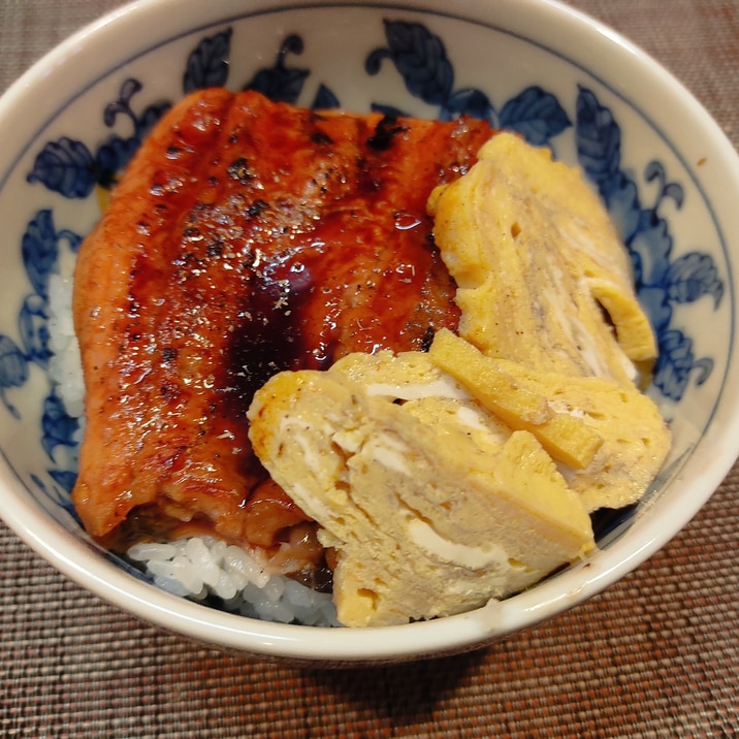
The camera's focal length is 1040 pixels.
(1) Can you estimate how long the grilled eel fillet at x=247, y=299 is in millimetres?
Solution: about 102 millimetres
(2) Not the length, the width: how wide is the rolled omelette slice at x=413, y=488 in millimetres?
Solution: about 43 millimetres
(3) How wide does the grilled eel fillet at x=247, y=299 measure in millimetres?
Solution: about 70 millimetres
